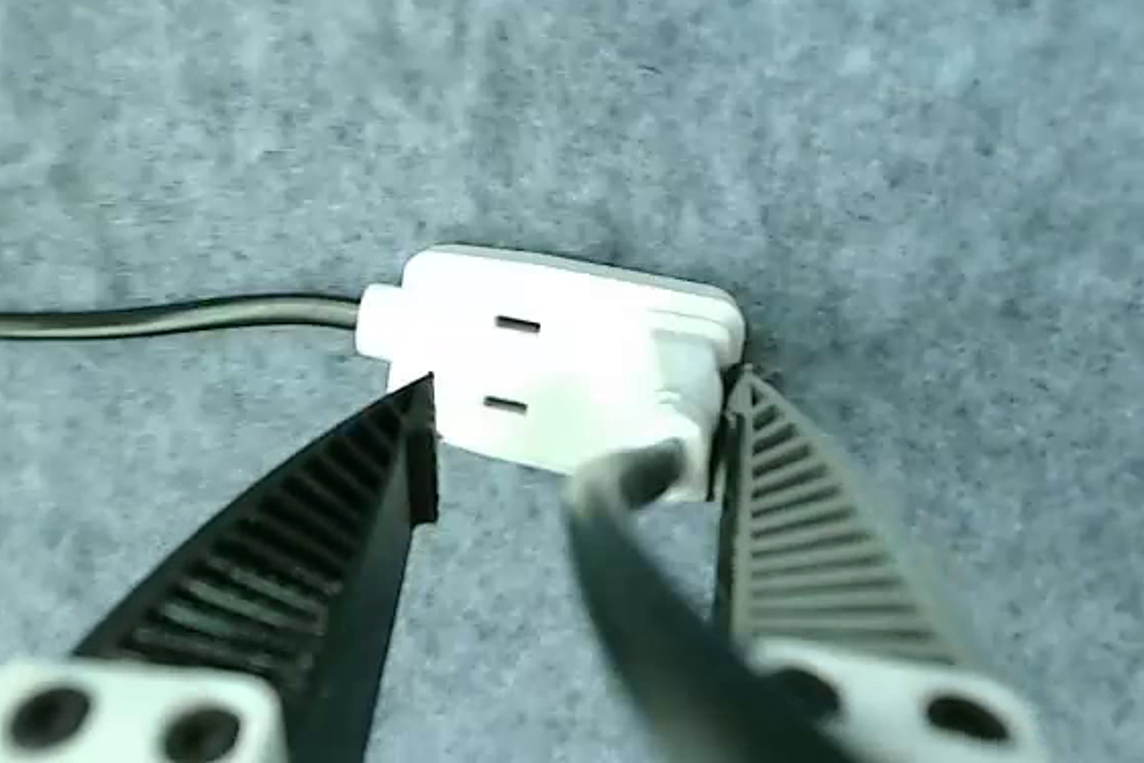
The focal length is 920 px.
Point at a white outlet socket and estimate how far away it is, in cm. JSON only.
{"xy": [553, 355], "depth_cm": 13.8}
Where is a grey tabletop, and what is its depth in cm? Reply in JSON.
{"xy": [757, 29], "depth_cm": 13.2}
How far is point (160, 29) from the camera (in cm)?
14.4
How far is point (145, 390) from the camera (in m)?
0.167
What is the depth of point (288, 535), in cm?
9.8
